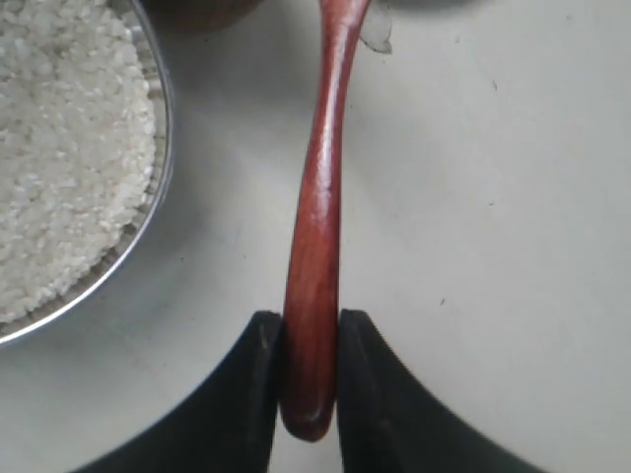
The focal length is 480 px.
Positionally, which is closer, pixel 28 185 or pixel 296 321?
pixel 296 321

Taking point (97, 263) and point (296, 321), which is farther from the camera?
point (97, 263)

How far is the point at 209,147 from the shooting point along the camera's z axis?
0.734ft

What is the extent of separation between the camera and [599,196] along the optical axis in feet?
1.097

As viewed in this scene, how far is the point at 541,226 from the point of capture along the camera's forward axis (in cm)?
31.5

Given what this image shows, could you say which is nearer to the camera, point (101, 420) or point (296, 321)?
point (296, 321)

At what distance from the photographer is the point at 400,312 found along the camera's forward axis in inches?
10.94

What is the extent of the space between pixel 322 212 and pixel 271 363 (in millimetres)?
36

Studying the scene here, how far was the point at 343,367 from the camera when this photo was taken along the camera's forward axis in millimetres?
99

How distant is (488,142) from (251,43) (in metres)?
0.151

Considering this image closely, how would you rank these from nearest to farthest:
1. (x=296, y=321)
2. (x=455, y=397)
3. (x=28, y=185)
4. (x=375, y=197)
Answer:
1. (x=296, y=321)
2. (x=28, y=185)
3. (x=375, y=197)
4. (x=455, y=397)

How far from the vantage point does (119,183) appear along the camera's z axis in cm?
16.1

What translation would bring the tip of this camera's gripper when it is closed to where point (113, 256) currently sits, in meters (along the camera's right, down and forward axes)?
(-0.065, -0.019, 0.040)

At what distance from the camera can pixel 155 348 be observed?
0.224 meters

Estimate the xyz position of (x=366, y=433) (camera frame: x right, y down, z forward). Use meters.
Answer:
(0.008, 0.033, 0.073)

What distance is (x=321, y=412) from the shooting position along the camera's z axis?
105mm

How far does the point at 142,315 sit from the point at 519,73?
25.0 cm

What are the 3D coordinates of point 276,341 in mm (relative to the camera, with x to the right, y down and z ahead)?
(-8, 25, 99)

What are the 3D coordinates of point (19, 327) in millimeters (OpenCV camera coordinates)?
(-88, 33, 147)

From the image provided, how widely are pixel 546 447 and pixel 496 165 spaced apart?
205 mm

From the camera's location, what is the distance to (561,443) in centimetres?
34.7

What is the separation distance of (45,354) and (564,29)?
33.4 centimetres

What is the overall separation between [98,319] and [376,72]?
0.587ft

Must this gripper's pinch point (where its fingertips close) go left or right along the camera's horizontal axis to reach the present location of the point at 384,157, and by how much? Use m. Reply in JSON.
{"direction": "right", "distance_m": 0.038}

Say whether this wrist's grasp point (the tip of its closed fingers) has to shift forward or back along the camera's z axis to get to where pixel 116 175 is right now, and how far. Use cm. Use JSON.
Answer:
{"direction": "forward", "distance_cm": 4.0}

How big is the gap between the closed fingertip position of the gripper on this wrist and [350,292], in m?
0.144

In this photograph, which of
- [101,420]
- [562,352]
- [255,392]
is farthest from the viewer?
[562,352]
